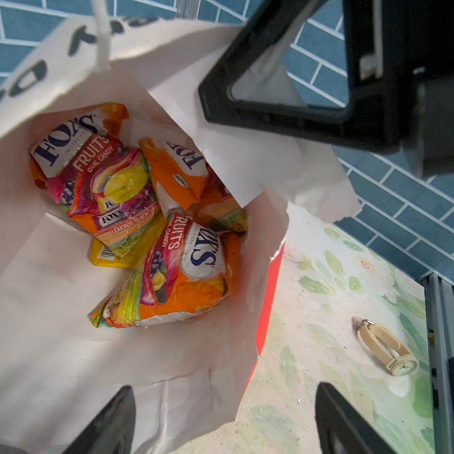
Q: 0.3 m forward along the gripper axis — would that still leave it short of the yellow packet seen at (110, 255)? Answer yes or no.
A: no
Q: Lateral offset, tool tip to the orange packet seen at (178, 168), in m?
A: left by 0.040 m
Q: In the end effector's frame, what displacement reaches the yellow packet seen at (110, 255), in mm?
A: left by 126 mm; down by 49 mm; forward by 195 mm
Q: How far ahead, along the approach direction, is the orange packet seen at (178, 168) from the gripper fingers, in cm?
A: 18.2 cm
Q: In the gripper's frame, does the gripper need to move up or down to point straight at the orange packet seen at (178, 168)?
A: up
